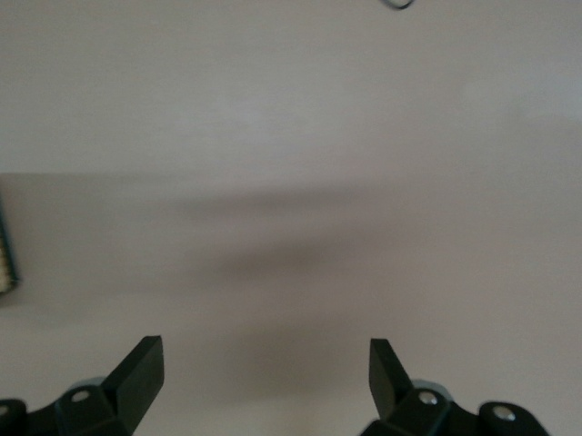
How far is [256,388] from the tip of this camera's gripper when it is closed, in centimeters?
44.7

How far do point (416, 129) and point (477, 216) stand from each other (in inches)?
6.68

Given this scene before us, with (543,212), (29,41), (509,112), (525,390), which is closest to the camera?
(29,41)

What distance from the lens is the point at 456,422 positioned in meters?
0.10

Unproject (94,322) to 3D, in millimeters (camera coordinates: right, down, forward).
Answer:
(-292, 152, 512)

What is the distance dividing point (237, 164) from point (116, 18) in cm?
23.8

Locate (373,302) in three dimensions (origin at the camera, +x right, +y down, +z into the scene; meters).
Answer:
(0.125, 0.131, 0.550)

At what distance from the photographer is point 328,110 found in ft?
1.61

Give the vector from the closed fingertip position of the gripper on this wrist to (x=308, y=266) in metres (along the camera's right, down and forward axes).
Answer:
(0.034, 0.011, 0.365)

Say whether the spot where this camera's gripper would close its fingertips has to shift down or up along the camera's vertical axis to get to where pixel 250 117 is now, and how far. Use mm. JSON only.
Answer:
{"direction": "up", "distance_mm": 200}

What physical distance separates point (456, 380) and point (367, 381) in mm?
156

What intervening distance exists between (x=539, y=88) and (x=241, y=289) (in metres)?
0.53

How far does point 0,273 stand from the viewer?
46.2 centimetres

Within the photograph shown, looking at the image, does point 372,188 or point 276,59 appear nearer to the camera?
point 276,59

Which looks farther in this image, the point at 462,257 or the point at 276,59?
the point at 462,257

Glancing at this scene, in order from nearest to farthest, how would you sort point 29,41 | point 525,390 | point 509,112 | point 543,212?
1. point 29,41
2. point 509,112
3. point 543,212
4. point 525,390

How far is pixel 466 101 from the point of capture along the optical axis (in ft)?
1.67

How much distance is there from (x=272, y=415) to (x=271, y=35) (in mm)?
573

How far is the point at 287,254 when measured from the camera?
1.714 feet

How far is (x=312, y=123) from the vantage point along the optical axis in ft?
1.62

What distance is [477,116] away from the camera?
1.688ft

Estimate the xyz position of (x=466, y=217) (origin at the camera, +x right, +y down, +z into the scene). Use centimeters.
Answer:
(26.8, -0.3, 54.1)

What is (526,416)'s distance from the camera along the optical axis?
0.313 ft

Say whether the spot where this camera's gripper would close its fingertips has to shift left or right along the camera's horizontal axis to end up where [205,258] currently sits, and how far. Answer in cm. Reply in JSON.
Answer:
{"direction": "left", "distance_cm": 11.6}

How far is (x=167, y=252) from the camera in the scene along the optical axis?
0.51 meters

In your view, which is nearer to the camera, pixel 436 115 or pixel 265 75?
pixel 265 75

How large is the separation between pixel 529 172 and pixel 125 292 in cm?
63.6
